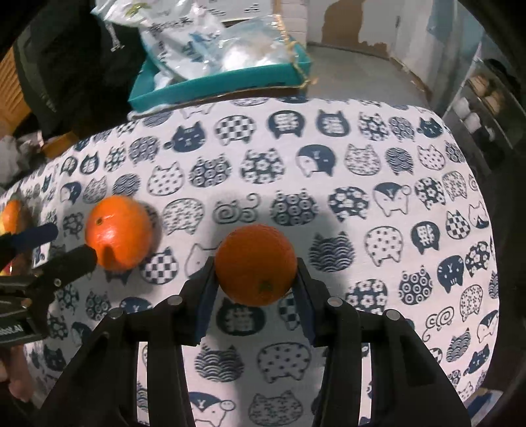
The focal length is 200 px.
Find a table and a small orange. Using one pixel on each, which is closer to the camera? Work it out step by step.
Table: pixel (362, 170), depth ≈ 17.9 cm
Small orange: pixel (254, 264), depth ≈ 9.0 cm
Compare the depths: 9.0 < 17.9
Closer to the camera: small orange
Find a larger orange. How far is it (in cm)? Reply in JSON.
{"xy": [119, 232], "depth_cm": 12.7}
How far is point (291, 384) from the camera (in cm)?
11.4
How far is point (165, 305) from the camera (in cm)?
6.9
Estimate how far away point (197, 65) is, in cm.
32.1
